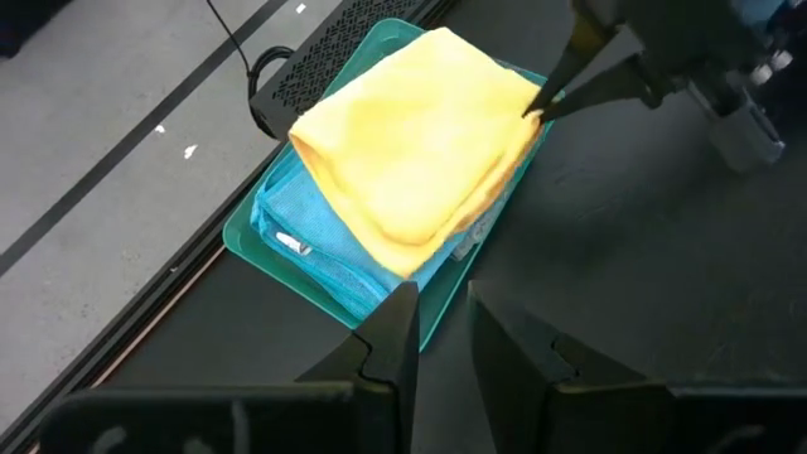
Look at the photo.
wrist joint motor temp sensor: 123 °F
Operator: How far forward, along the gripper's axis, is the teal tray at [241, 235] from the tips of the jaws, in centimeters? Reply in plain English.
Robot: The approach depth from the fingertips to the teal tray at [241, 235] is about 21.2 cm.
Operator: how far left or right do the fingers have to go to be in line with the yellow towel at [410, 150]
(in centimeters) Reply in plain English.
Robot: For the fingers to line up with the yellow towel at [410, 150], the hand should shift 0.8 cm left.
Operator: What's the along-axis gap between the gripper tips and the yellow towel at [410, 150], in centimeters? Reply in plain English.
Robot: The forward distance from the fingertips along the gripper's pointing direction to the yellow towel at [410, 150] is 22.5 cm.
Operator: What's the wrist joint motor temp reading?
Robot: 123 °F
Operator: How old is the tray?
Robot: Can't tell from a photo
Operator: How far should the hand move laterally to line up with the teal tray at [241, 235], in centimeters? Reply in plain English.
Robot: In the left-right direction, the teal tray at [241, 235] is displaced from the claw by 14.5 cm left.
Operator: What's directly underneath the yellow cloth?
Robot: A blue cloth is under it, in the teal tray.
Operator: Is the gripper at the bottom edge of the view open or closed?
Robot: Open
